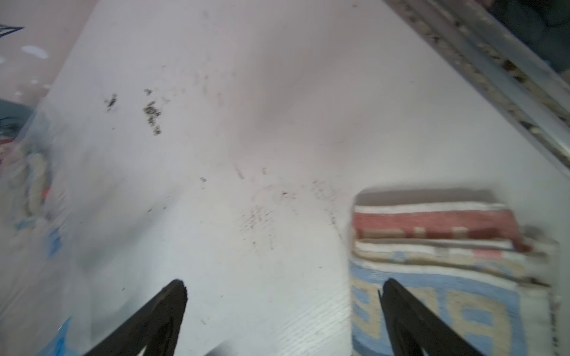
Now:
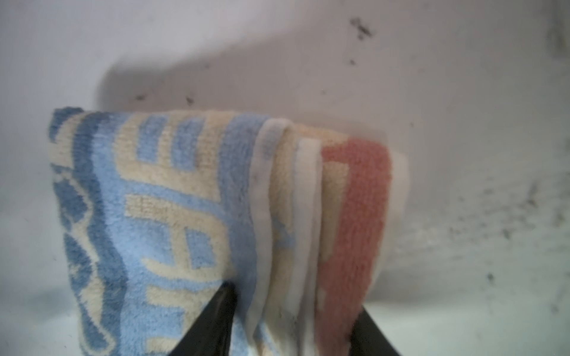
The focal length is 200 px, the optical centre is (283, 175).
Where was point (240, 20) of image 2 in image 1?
[181, 189]
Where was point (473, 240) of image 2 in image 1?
[245, 232]
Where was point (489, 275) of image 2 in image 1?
[252, 242]
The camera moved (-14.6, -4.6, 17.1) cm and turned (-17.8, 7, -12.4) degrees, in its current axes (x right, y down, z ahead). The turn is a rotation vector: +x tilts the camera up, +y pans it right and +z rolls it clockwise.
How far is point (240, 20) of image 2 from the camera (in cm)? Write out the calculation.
Match in image 1: (181, 189)
Lens distortion: small, but non-square pixels can throw off triangulation
Estimated depth ≈ 6.9 cm
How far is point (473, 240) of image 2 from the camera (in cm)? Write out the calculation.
Match in image 1: (245, 232)
Lens distortion: small
Without the rotation = (245, 232) rotated by (17.8, -7, 12.4) degrees = (216, 158)
Parallax in x = 216 - 473 = -257 px
Pixels from centre = 216 - 283 = -67 px
Depth = (focal length · move right - pixels from centre · move ahead) / parallax = (200 · (-14.6) - (-67) · 17.1) / (-257) = (-2920 - (-1145.7)) / (-257) = -1774.3 / (-257) = 6.9 cm
